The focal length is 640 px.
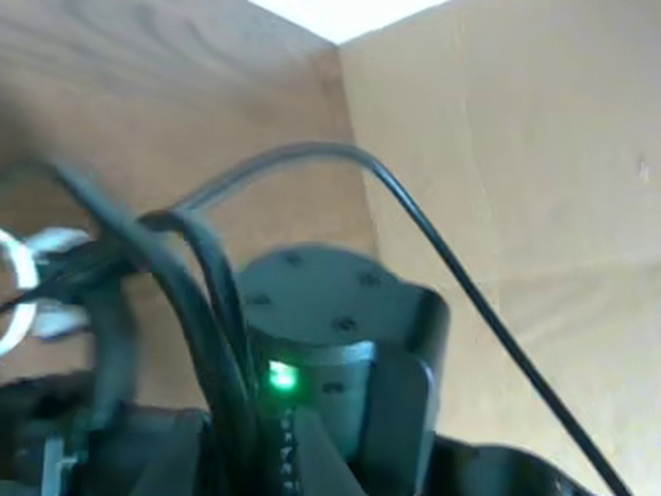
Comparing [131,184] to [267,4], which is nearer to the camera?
[131,184]

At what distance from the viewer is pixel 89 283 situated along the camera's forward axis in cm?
23.7

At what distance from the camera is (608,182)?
85.7 cm

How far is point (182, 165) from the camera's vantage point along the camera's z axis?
1.935ft

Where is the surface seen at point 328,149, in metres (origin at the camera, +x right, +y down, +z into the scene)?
(-0.006, -0.132, 0.858)

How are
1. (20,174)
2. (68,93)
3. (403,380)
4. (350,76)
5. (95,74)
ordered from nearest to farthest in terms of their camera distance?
(403,380) < (20,174) < (68,93) < (95,74) < (350,76)

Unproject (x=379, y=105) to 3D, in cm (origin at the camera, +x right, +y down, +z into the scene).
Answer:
(7.1, -21.5, 97.3)

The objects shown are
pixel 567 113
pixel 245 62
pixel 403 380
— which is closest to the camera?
pixel 403 380

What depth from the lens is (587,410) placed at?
0.89 m

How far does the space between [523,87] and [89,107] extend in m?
0.61

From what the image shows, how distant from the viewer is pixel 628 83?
33.08 inches

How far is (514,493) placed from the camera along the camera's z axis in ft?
0.78

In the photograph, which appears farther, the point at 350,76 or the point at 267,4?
the point at 350,76

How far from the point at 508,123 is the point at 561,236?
0.544 feet

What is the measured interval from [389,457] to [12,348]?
29.1 cm

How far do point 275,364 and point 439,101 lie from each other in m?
0.81

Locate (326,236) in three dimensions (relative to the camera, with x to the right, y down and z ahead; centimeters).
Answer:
(-0.8, -1.6, 84.0)

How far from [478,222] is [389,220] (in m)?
0.13

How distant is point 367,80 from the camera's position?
982 millimetres

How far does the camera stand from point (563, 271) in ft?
2.91

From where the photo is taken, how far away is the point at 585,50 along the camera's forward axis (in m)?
0.86

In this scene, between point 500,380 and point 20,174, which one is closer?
point 20,174

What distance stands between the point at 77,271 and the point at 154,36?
414mm
